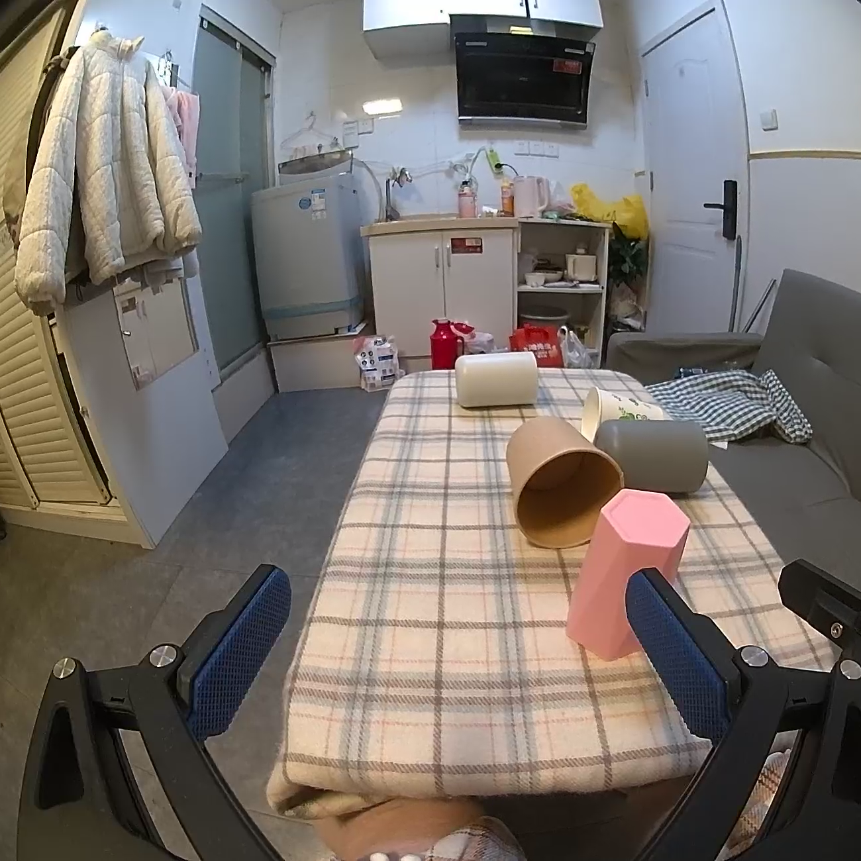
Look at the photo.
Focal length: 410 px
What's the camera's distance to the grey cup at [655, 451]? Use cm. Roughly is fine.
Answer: 34
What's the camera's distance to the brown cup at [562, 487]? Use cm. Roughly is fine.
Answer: 37
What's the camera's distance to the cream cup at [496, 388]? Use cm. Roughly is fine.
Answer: 51
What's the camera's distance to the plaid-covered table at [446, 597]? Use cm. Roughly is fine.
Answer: 28
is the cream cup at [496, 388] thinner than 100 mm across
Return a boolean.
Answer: True
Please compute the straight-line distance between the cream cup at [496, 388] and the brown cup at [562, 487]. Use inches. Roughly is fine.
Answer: 7
